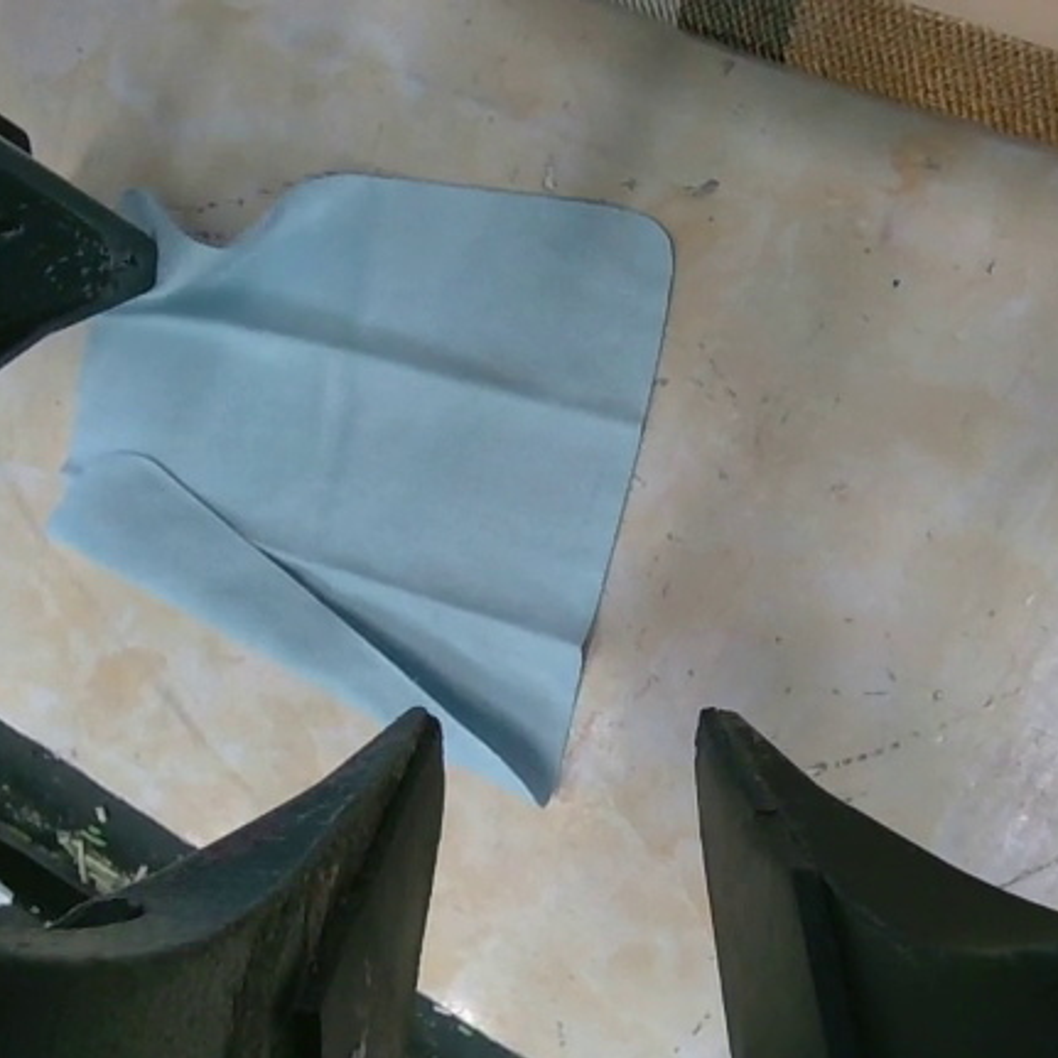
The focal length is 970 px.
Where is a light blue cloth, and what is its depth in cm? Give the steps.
Pixel: (362, 423)
Opposite edges: (297, 668), (415, 182)
Size in pixels = √((415 - 297)² + (668 - 182)²) = 500 px
True size ≈ 11.0 cm
Distance from the camera = focal length × true size / size in pixels = 970 × 11.0 / 500 = 21.3 cm
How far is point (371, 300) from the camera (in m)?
0.206
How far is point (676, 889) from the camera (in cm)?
20.6
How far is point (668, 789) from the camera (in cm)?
20.4
